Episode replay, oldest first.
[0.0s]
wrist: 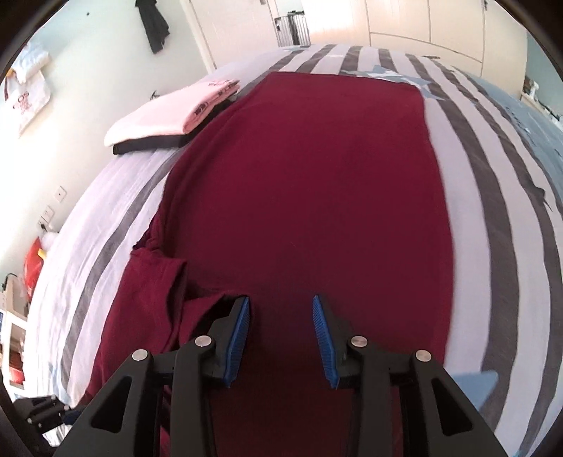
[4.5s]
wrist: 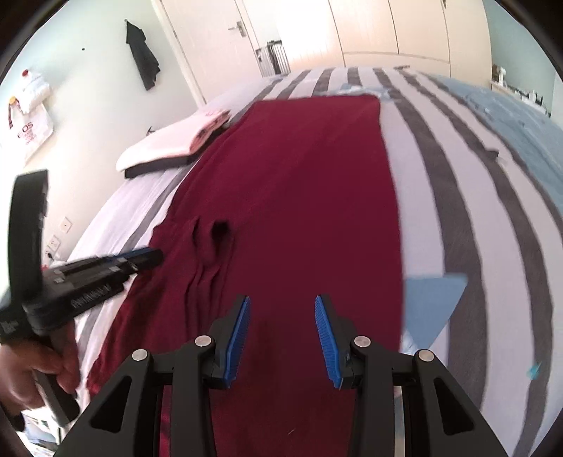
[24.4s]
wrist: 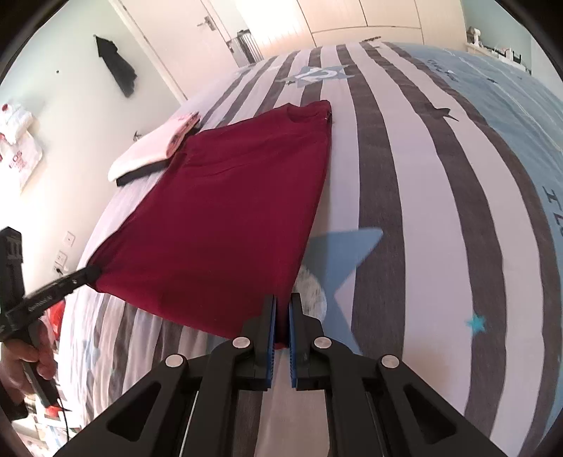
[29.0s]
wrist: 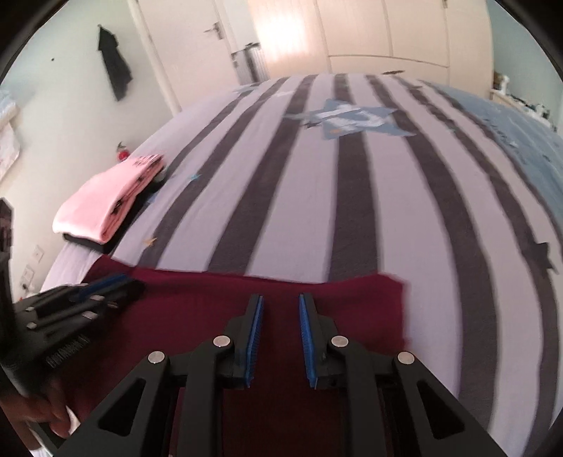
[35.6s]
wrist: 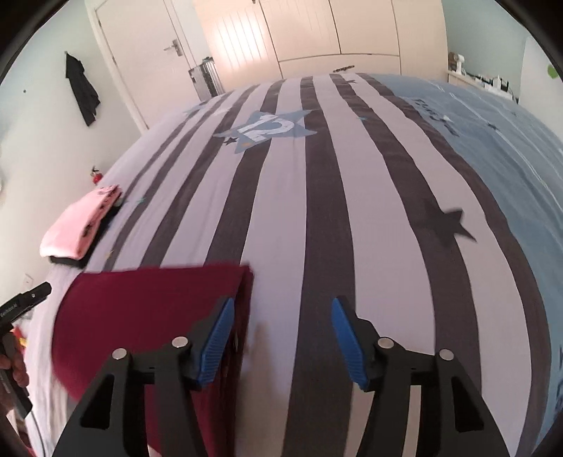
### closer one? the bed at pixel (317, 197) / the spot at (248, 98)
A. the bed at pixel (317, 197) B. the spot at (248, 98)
A

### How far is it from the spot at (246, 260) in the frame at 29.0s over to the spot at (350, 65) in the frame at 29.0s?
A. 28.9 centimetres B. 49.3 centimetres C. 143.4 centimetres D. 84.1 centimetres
C

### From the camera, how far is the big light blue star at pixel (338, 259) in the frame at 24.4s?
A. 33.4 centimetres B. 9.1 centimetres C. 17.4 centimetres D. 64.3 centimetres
C

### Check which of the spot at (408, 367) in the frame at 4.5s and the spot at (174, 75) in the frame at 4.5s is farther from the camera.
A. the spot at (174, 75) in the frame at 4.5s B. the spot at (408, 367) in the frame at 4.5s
A

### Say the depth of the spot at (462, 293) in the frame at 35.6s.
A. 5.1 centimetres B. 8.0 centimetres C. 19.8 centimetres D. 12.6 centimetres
D

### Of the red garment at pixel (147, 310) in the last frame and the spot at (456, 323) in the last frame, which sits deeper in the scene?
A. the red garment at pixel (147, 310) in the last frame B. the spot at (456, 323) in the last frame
A

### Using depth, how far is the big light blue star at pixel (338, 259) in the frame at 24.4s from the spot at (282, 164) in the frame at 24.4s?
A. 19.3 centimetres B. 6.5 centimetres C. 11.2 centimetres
C

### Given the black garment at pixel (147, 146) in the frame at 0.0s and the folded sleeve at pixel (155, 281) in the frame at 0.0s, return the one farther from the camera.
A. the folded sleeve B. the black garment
B

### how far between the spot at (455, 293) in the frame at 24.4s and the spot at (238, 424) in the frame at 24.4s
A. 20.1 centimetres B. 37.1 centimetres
A

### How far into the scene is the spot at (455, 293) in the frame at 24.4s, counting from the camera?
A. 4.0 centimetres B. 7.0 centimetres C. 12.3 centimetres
C

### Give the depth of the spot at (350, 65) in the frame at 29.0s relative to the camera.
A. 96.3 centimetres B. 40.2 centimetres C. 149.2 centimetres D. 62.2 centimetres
A

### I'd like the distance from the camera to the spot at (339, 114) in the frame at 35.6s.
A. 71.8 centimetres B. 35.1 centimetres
B

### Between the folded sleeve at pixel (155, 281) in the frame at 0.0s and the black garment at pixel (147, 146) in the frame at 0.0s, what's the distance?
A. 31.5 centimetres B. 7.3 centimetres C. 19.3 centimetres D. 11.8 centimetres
A

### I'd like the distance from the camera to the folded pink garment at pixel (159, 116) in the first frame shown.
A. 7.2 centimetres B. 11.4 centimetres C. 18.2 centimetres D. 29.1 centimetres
D

